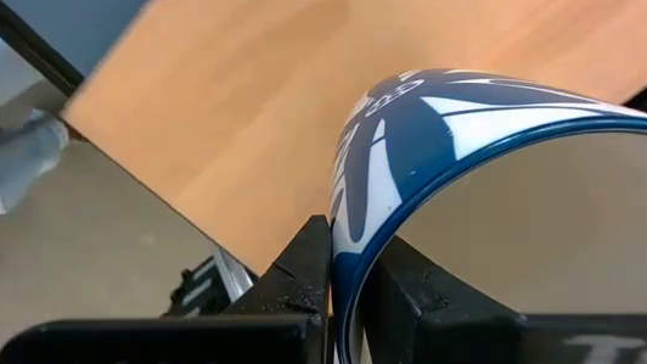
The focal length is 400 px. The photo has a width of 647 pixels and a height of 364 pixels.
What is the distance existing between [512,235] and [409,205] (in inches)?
3.03

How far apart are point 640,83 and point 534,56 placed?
0.06m

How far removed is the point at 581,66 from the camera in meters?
0.20

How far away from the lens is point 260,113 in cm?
20.8

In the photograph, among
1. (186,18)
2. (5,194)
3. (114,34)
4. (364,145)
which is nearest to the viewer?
(364,145)

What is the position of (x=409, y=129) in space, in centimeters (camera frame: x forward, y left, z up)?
(9.7, -2.1, 1.3)

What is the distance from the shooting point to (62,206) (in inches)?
50.41

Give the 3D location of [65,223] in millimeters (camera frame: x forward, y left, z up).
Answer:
(1309, 870, -139)

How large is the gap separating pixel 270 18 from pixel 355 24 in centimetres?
4.1

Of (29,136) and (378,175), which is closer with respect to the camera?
(378,175)

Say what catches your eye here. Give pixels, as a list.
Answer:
- blue-and-white flowered mug [474,184]

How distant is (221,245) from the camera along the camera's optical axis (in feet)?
0.81

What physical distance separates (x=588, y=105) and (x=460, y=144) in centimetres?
2.8

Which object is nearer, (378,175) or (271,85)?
(378,175)

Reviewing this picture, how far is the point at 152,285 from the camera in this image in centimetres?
142.5

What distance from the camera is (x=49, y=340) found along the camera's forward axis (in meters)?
0.04

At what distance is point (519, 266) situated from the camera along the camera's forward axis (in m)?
0.14

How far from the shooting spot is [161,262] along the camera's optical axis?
1.38 metres
